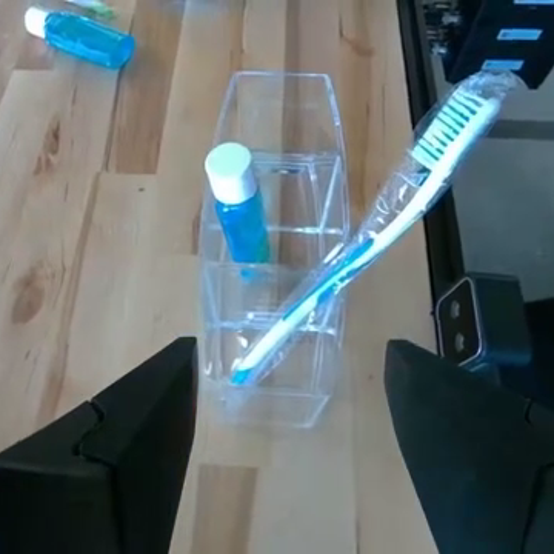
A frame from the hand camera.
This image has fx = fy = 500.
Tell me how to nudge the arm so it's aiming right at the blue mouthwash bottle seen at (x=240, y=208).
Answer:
0.012 m left; 0.004 m up
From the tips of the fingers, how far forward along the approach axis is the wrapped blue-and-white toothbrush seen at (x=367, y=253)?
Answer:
approx. 0.103 m
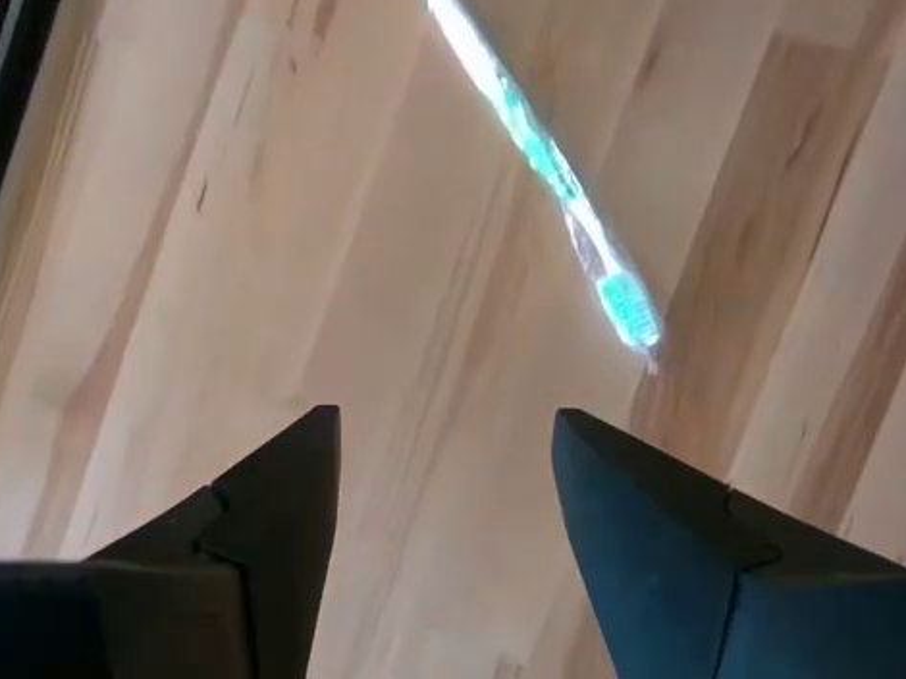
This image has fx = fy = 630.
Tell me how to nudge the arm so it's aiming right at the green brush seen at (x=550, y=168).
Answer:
0.057 m right; 0.032 m up
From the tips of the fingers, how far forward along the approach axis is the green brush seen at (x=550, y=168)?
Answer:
approx. 0.174 m
